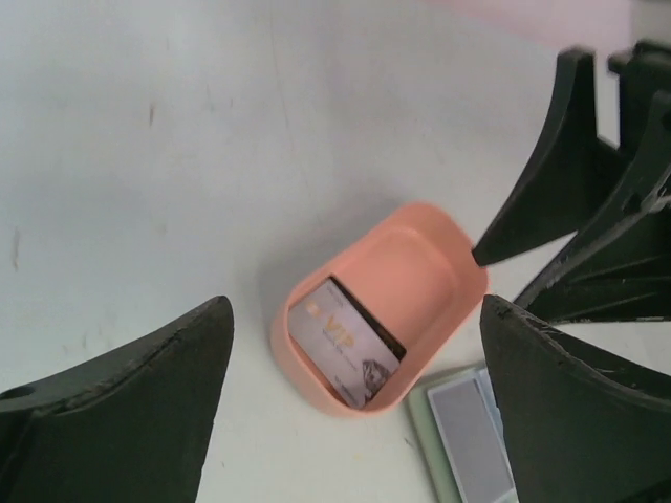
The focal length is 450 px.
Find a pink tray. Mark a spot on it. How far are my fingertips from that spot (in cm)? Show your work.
Where the fingertips would meet: pixel (356, 307), depth ~ 14.9 cm
Pink tray: pixel (409, 271), depth ~ 38.9 cm
Ahead = object depth - fingertip depth = 38.9 - 14.9 = 24.0 cm
Right of the fingertips ~ 4.3 cm
Down from the fingertips ~ -0.2 cm
Distance = sqrt(ahead**2 + right**2 + down**2) = sqrt(24.0**2 + 4.3**2 + (-0.2)**2) = 24.4 cm
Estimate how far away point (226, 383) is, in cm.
29.0
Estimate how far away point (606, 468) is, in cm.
7.4
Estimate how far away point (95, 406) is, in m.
0.07
